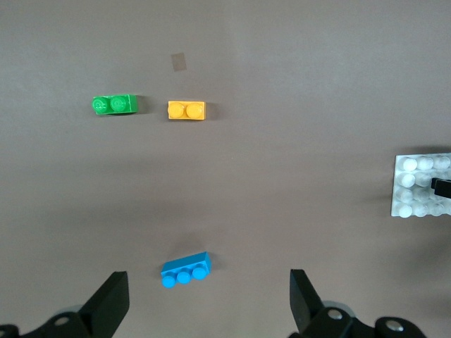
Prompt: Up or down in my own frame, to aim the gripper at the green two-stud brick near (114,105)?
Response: Move the gripper up.

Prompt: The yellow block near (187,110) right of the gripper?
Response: No

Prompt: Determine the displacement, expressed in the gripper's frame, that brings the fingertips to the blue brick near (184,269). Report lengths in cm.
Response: The gripper should go 7.6 cm left, 16.6 cm down and 37.0 cm forward.

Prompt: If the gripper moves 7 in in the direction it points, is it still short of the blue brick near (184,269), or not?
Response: Yes

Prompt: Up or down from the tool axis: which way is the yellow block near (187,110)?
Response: Go up.

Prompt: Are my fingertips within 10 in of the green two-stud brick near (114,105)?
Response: No

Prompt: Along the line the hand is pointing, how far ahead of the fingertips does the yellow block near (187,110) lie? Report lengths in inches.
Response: 12.5 in ahead.

